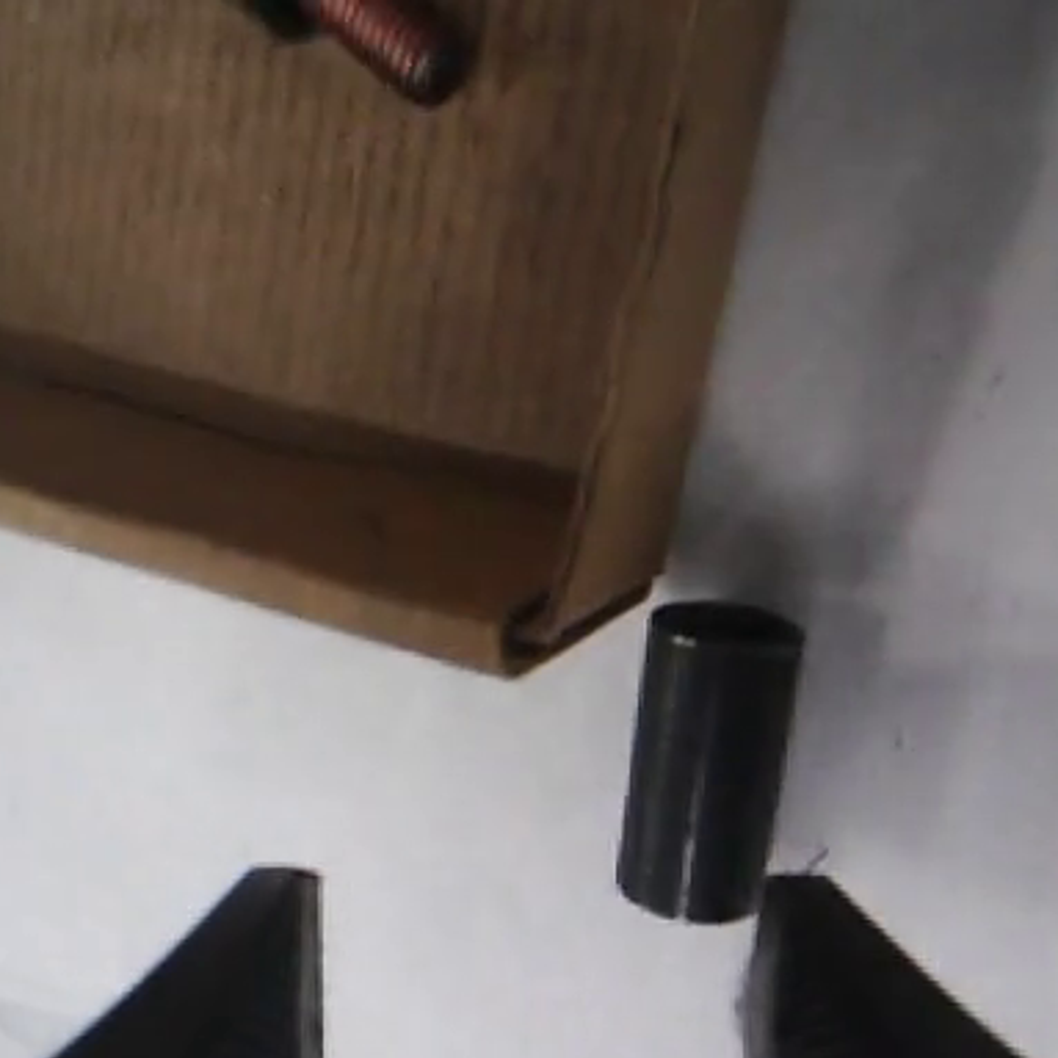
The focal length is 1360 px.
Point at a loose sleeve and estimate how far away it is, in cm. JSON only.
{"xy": [705, 761], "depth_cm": 15.8}
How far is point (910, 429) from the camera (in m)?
0.155
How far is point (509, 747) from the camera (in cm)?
18.7
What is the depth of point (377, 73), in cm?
16.0
